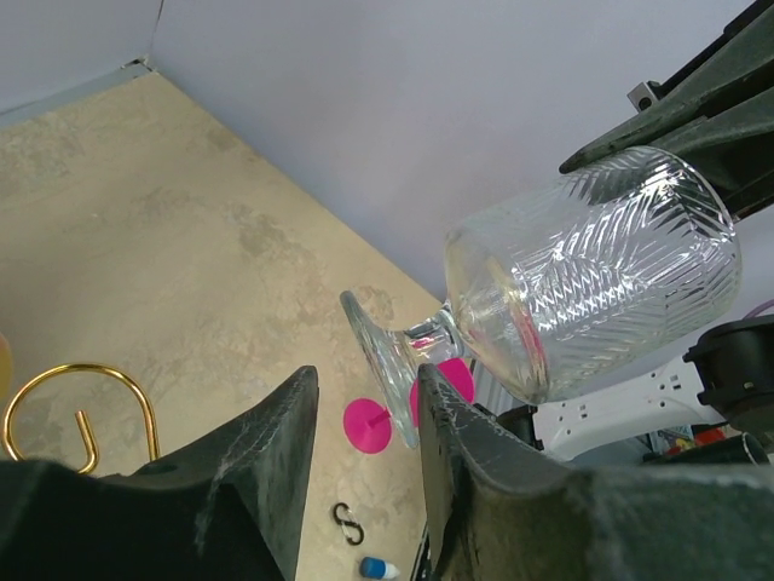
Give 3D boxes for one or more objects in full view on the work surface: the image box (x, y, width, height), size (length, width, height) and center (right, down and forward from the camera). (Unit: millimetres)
- pink round object: [343, 398, 49, 56], [70, 67, 33], [-17, 175, 620] mm

